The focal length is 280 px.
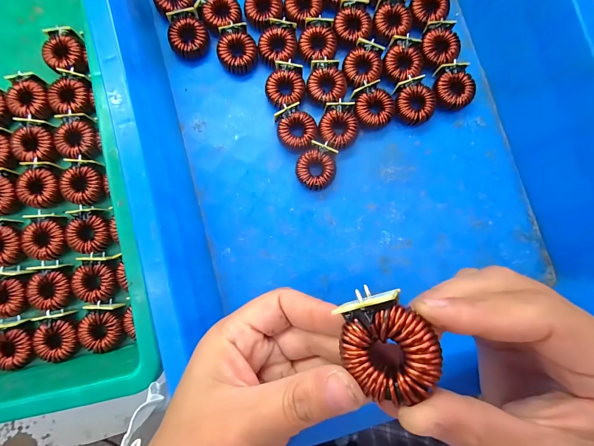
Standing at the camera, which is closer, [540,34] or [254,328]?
[254,328]

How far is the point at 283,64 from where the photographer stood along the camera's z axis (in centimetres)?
26.0

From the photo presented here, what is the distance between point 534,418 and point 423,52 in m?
0.28

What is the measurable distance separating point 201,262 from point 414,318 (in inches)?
6.81

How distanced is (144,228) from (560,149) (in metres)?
0.32

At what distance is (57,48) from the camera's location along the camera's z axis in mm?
263

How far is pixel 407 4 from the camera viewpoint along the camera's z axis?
270 millimetres

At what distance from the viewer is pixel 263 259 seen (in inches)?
10.27

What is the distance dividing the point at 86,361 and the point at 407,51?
396 mm

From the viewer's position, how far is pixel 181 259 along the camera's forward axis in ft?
0.64

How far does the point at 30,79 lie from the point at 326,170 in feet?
0.93

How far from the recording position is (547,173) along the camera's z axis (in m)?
0.24

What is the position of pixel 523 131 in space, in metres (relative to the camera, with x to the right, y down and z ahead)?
(0.203, -0.081, 0.253)

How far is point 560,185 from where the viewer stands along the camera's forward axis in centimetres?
23.4

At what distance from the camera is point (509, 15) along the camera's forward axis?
237 millimetres

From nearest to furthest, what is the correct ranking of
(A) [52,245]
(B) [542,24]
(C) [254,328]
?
(C) [254,328] → (B) [542,24] → (A) [52,245]

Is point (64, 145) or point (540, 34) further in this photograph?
point (64, 145)

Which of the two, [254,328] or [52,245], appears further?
[52,245]

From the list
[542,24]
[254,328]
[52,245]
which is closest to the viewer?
[254,328]

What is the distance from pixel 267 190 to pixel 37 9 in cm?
28.9

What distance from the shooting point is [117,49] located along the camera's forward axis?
183 millimetres

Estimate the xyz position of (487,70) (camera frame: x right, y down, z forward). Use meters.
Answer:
(0.183, -0.146, 0.272)

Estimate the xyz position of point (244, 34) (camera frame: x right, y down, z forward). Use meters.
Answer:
(-0.049, -0.175, 0.263)
